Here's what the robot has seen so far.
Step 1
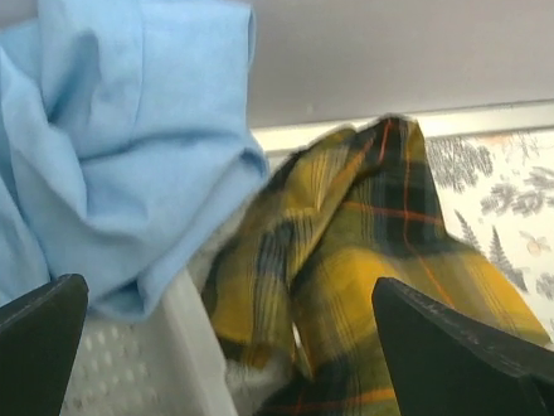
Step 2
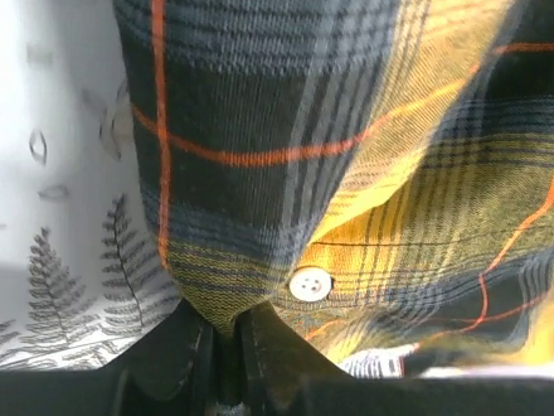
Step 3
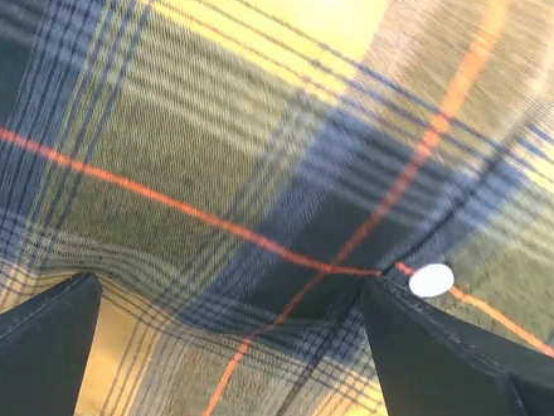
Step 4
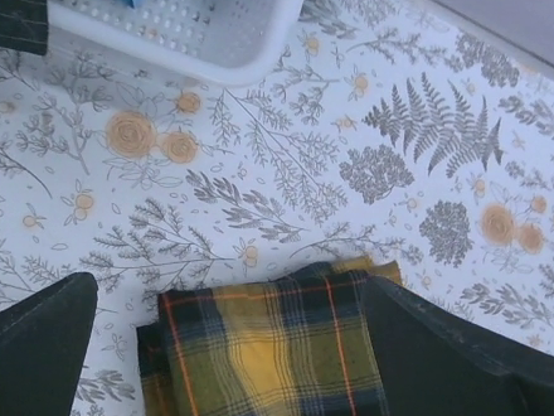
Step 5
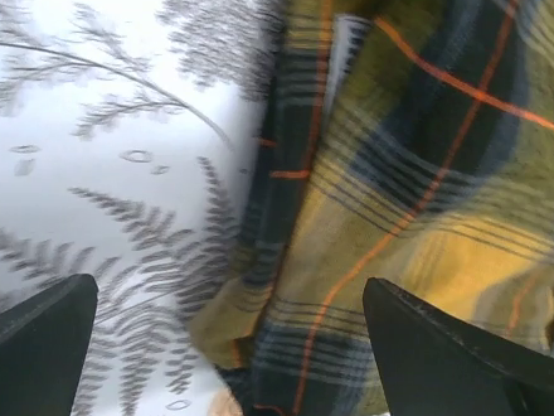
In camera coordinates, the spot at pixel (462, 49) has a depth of 142 millimeters.
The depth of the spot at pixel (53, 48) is 134 millimeters.
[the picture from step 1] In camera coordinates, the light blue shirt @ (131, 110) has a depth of 227 millimeters.
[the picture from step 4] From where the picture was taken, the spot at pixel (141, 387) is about 360 millimeters away.
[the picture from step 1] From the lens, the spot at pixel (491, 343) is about 94 millimeters away.
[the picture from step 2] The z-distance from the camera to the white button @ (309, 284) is 153 millimeters.
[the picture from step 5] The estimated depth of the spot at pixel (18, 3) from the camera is 126 millimeters.
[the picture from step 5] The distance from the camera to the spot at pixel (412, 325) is 113 millimeters.
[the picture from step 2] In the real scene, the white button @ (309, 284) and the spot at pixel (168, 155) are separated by 74 millimeters, point to point.
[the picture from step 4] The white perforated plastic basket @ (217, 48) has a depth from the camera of 405 millimeters.
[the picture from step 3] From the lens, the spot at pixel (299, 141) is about 127 millimeters away.
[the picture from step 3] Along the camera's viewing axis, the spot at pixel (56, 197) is 123 millimeters out.
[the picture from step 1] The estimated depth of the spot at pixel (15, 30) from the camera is 247 millimeters.
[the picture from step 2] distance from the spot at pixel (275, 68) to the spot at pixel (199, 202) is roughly 31 millimeters
